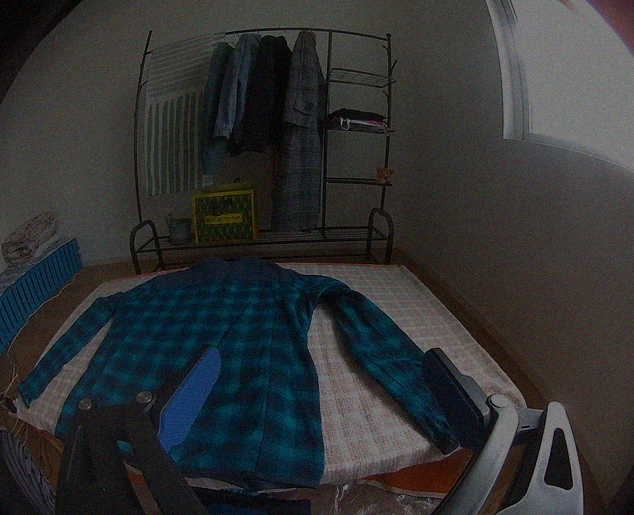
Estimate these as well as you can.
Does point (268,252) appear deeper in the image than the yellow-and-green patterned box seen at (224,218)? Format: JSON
{"value": true}
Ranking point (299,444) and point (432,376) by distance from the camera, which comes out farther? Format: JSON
{"value": "point (299,444)"}
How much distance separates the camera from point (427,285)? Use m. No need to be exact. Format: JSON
{"value_m": 1.4}
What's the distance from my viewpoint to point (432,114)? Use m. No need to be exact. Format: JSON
{"value_m": 1.2}
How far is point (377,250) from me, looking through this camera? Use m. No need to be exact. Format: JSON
{"value_m": 1.7}
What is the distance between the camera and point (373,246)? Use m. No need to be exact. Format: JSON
{"value_m": 1.7}
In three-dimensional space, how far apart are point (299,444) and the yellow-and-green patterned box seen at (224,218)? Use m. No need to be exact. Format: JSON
{"value_m": 1.1}
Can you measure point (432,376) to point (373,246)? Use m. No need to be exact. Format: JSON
{"value_m": 1.6}
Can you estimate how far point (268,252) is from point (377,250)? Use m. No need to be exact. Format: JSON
{"value_m": 0.8}
